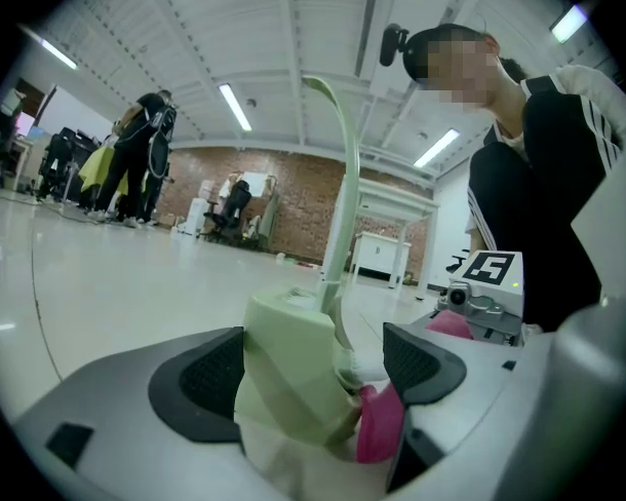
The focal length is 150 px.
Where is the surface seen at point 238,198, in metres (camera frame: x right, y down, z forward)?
(-1.259, -0.880, 2.416)

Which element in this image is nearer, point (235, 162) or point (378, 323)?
point (378, 323)

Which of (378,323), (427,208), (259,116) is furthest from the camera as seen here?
(259,116)

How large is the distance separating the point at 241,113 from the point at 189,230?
267.4 centimetres

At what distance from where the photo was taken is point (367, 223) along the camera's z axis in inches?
129.57

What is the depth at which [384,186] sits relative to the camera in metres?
1.025

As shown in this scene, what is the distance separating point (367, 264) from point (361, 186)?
6.625 ft

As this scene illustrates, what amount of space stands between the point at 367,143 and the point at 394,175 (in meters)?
1.006

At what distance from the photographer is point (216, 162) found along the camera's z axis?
133.61 inches

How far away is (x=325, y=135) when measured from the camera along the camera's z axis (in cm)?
312.8

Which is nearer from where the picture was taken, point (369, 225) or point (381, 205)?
point (381, 205)

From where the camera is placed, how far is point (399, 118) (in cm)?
195.1

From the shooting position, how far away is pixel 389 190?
102.6 cm

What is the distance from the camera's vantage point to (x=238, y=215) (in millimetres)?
2500

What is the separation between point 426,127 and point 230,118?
14.076 feet

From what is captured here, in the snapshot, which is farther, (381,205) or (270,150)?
(270,150)

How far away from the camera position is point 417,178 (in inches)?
127.50

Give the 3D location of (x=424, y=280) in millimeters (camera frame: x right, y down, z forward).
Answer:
(841, 229, 1015)

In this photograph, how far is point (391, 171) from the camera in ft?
10.744

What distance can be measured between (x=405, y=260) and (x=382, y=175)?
210.2cm

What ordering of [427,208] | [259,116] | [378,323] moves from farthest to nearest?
[259,116] > [427,208] > [378,323]

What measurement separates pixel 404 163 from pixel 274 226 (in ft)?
10.733

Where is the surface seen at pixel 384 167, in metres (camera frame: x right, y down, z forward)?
(1.707, -1.992, 3.281)
